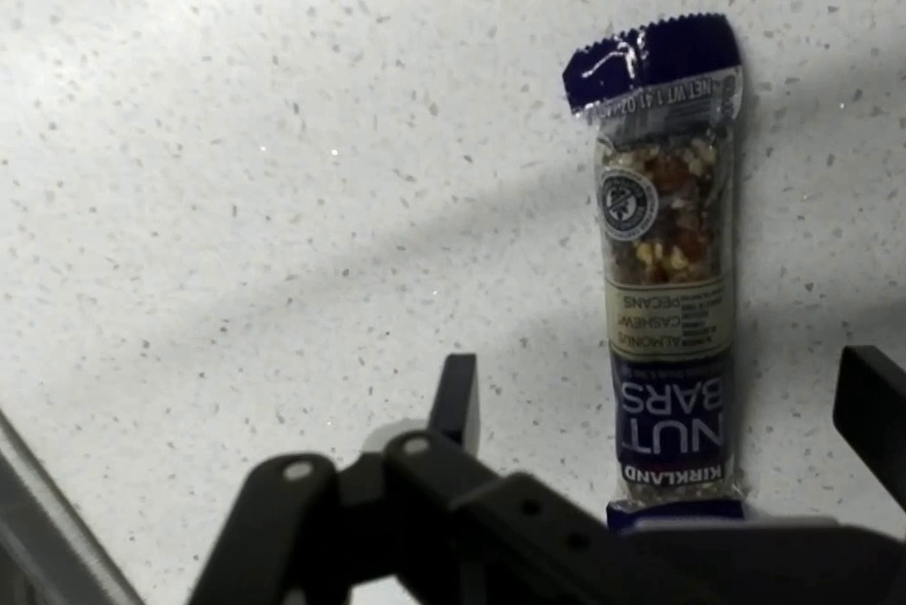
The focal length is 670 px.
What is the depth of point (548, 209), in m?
0.197
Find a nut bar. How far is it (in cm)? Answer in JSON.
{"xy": [670, 272], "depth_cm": 18.4}
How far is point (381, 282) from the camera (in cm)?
21.2
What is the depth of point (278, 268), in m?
0.215
